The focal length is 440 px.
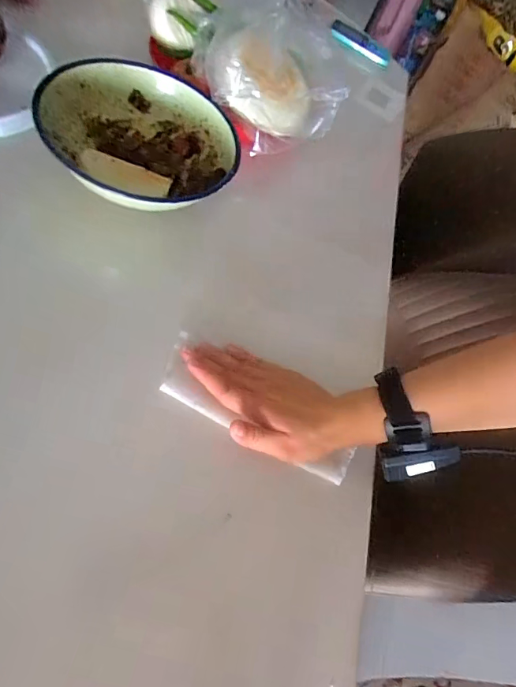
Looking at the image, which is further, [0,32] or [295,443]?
[0,32]

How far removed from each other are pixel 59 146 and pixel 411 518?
0.51 meters

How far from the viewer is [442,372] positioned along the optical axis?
14.03 inches

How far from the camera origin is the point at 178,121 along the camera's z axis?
508 millimetres

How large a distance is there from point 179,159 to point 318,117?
16.6 cm

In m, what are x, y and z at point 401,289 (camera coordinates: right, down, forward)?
(0.205, -0.077, 0.628)

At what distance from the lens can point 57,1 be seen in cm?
68.7

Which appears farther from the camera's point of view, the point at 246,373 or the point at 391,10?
the point at 391,10

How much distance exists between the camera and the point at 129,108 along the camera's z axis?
19.62 inches

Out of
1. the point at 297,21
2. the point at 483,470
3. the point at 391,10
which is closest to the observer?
the point at 483,470

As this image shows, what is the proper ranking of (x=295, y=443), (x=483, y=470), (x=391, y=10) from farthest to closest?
(x=391, y=10), (x=483, y=470), (x=295, y=443)

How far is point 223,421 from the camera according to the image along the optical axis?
38.8cm

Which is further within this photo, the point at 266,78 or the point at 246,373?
the point at 266,78

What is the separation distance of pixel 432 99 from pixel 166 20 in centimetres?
109.8

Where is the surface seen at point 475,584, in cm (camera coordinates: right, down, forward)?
(20.2, 22.4, 40.8)

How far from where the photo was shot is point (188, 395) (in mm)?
389

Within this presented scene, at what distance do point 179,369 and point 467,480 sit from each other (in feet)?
1.00

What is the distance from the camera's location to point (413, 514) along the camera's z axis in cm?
44.9

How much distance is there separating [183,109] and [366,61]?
21.02 inches

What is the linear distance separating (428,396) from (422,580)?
202 millimetres

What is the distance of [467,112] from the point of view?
1.37 m

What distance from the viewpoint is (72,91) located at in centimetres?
45.0

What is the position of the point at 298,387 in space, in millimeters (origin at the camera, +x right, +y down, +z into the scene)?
(37, 40, 404)
